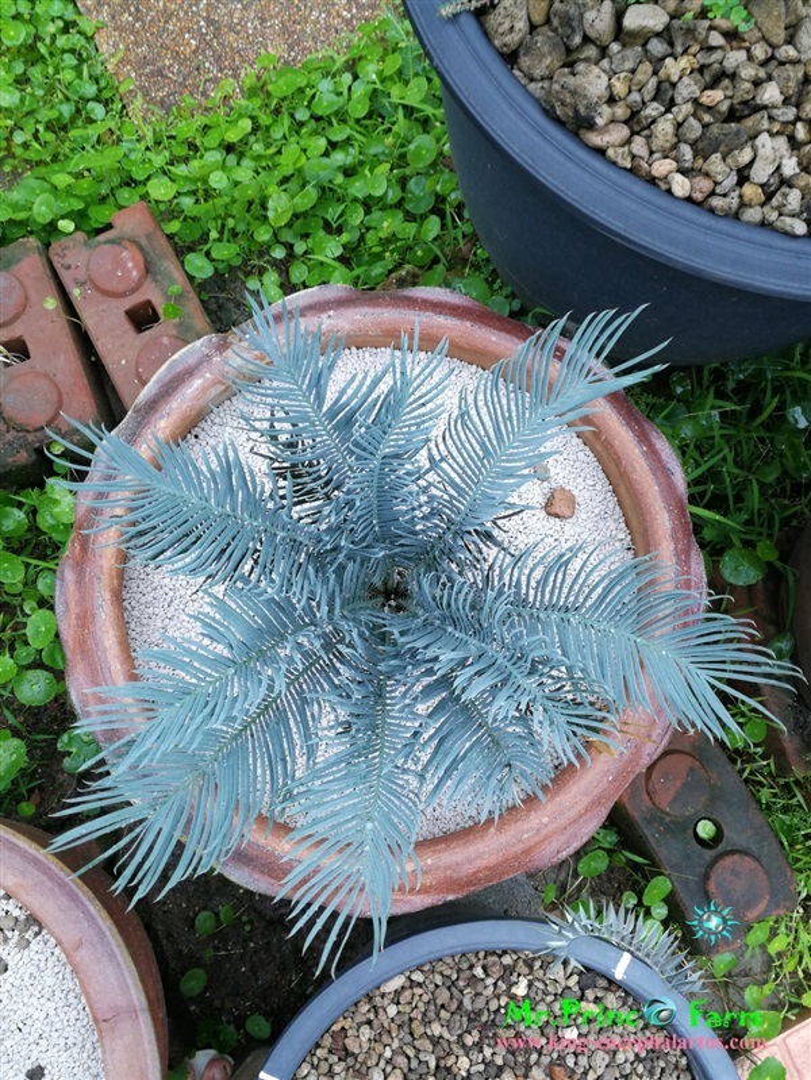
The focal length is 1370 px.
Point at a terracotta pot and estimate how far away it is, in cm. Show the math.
Position in the image: (479, 346)
Opposite edges: (160, 373), (630, 779)
Apparent size = √((630 - 160)² + (779 - 373)²) = 621 px
Actual size ≈ 56.0 cm
Distance from the camera = focal length · actual size / apparent size = 1370 · 56.0 / 621 = 123.5 cm
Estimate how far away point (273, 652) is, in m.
1.066
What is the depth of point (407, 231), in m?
1.555
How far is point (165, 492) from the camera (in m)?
1.057
